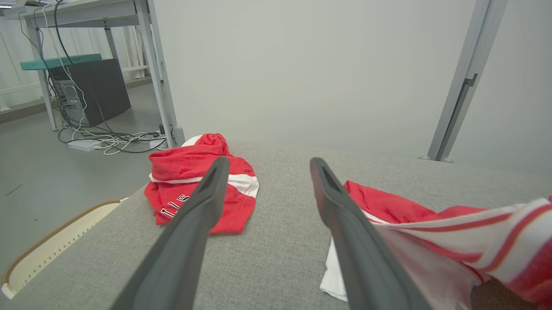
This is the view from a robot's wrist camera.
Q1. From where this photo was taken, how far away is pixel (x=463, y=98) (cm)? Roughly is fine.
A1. 59 centimeters

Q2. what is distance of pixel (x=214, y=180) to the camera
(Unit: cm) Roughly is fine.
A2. 9 centimeters

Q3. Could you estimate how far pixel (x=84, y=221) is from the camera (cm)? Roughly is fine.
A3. 59 centimeters

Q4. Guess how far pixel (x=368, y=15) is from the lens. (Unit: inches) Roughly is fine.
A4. 23 inches

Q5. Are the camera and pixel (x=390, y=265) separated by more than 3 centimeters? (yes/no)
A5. yes

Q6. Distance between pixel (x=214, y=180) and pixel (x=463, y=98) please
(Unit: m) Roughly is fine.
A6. 0.78 meters

